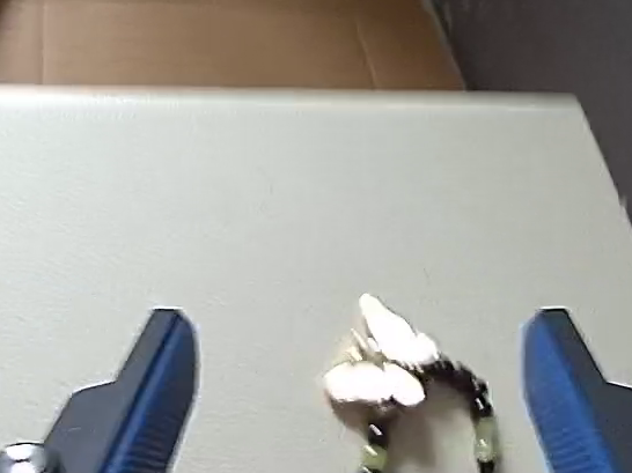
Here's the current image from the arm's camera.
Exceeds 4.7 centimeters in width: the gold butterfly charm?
No
